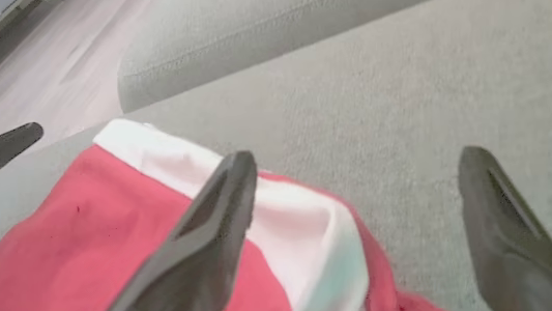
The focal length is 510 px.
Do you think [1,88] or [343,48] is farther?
[1,88]

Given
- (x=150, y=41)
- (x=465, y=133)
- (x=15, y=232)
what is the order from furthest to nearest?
1. (x=150, y=41)
2. (x=15, y=232)
3. (x=465, y=133)

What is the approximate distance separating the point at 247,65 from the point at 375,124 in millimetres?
336

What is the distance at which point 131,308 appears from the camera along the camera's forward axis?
0.08 m

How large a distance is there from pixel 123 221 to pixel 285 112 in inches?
4.12

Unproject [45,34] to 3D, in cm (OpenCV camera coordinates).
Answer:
(-113.8, -60.5, 267.4)

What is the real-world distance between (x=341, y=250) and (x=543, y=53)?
0.533 ft

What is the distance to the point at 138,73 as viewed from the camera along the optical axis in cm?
62.1

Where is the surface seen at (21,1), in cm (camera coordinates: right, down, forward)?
(-135.3, -82.8, 287.7)

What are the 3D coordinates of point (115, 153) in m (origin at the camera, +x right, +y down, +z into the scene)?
(-0.077, -0.001, 0.262)

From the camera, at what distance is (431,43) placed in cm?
27.2

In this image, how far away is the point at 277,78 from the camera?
34.1cm

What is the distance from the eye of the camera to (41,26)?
2.83 metres

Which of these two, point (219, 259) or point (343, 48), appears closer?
point (219, 259)

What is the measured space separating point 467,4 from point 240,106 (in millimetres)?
155

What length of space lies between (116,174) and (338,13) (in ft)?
1.05

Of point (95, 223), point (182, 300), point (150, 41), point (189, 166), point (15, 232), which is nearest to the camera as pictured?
point (182, 300)

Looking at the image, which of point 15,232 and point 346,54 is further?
point 346,54

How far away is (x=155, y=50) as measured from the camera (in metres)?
0.61

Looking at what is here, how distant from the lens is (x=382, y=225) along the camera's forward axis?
193 mm

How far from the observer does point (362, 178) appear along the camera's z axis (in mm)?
217

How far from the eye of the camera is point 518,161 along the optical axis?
7.07 inches

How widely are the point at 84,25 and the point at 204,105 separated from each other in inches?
89.66
